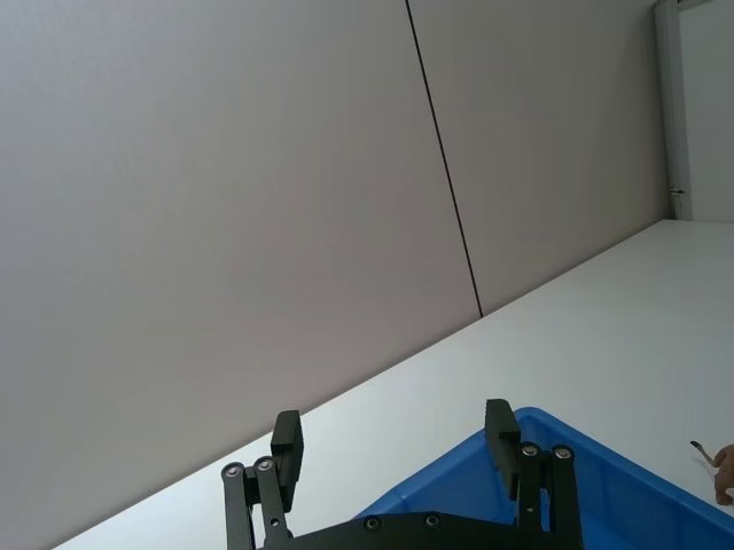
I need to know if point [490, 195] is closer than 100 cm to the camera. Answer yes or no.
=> Yes
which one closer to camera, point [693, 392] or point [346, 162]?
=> Point [693, 392]
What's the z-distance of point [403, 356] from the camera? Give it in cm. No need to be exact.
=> 60 cm
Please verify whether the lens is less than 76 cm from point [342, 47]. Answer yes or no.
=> Yes
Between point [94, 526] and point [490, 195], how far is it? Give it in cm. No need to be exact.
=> 60 cm
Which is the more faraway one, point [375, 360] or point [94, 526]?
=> Point [375, 360]
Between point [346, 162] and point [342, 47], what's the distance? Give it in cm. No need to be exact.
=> 13 cm
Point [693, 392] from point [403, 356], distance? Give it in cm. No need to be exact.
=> 32 cm
